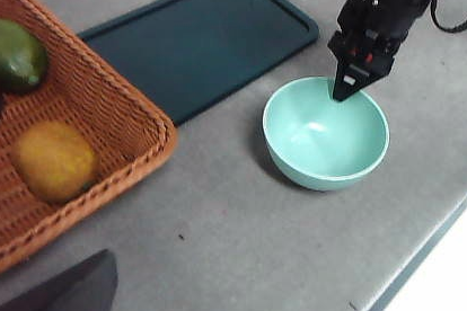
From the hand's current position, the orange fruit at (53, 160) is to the left.
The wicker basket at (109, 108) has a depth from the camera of 463 mm.
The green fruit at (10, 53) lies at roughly 459 mm from the camera.
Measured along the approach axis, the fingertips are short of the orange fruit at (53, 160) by 269 mm.
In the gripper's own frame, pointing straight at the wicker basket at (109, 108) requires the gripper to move down.
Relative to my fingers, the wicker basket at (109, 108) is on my left.
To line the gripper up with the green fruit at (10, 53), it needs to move 267 mm left.
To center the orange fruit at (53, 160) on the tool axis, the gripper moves 202 mm left and 88 mm down.
